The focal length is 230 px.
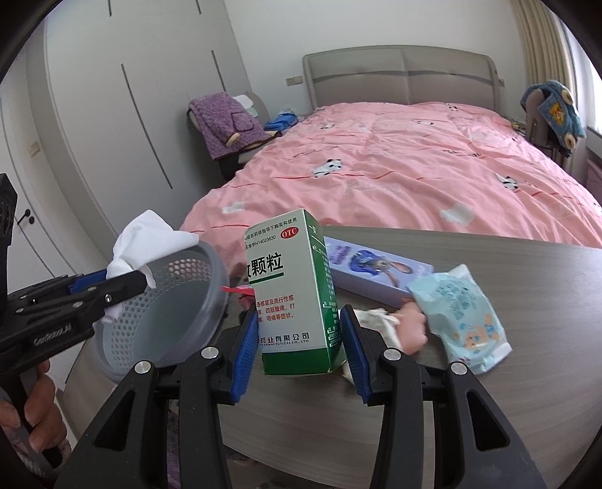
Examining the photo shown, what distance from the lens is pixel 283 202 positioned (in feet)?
1.876

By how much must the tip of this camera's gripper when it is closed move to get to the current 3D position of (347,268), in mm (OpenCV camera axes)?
(46, -20, 107)

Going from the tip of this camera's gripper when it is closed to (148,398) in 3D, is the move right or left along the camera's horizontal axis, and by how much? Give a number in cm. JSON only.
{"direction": "left", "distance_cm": 4.7}

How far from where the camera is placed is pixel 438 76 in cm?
130.0

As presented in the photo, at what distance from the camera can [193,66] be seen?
127.0 centimetres

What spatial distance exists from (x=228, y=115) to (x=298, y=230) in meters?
1.527

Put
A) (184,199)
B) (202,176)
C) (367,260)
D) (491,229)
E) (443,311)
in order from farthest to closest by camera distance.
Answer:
(202,176), (184,199), (491,229), (367,260), (443,311)

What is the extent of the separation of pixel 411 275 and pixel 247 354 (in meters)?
0.180

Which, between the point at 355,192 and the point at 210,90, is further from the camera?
the point at 210,90

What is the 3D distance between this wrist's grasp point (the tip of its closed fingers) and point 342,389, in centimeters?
10.1

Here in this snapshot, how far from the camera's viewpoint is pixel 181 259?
386mm

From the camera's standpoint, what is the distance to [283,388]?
186 mm

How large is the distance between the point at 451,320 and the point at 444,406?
0.436ft

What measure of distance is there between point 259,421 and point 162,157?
157.2 cm

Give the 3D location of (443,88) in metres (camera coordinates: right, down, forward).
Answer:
(1.241, -1.434, 1.347)

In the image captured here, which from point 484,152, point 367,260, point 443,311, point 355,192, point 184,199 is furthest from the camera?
point 184,199

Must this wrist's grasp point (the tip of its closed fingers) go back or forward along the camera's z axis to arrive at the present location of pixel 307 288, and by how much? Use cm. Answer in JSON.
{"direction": "back", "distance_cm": 2.8}

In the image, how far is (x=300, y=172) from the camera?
0.716 meters

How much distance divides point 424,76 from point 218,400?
2.321 metres

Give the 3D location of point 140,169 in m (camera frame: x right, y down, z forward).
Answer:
(-0.968, -0.500, 1.076)

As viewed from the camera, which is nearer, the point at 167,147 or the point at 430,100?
the point at 167,147

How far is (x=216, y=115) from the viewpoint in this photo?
1214mm

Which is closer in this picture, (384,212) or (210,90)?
(384,212)

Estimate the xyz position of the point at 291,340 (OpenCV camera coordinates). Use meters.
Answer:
(-0.004, 0.039, 0.098)

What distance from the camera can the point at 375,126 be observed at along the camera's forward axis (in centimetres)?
105.6

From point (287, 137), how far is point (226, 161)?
46.2 cm

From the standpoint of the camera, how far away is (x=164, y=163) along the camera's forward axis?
1.244 m
